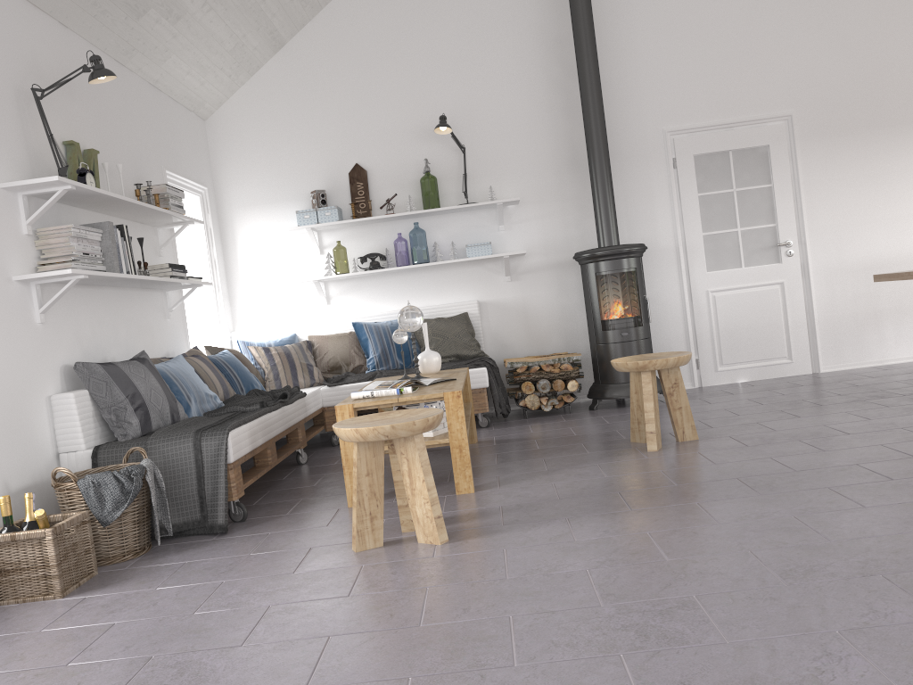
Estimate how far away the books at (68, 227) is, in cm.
383.5
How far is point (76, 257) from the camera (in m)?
3.857
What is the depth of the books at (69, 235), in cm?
384.4
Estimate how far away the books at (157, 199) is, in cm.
503.0
